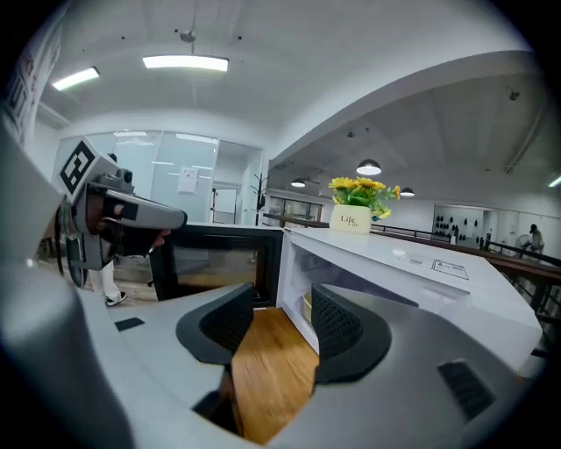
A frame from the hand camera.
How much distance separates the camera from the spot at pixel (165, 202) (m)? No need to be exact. Depth: 1.9 m.
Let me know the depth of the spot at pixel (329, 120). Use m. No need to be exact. Somewhere near 1.2 m.
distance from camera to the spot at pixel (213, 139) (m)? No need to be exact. The depth is 2.1 m.
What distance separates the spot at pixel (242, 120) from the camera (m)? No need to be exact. Somewhere near 2.2 m.
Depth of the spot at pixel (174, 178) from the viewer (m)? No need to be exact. Close to 1.9 m.
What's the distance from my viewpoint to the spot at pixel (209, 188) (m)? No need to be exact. Roughly 2.2 m from the viewpoint.
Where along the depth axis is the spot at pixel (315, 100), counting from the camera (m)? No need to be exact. I'd estimate 1.4 m.
